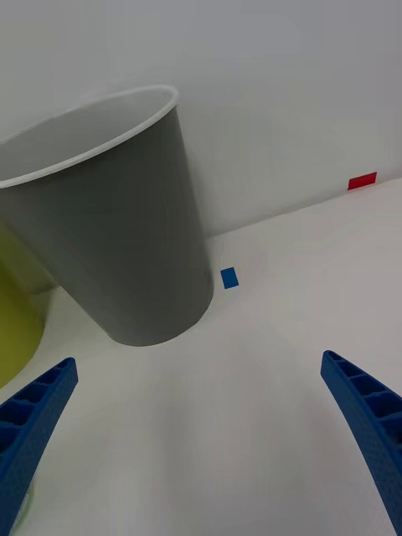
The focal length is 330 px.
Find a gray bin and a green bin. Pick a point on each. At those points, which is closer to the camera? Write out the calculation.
Gray bin: at (126, 243), depth ~ 28.4 cm
Green bin: at (16, 310), depth ~ 40.1 cm
Comparison: 28.4 < 40.1
Closer: gray bin
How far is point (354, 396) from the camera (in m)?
0.113
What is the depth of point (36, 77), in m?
0.350
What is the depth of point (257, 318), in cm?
37.2
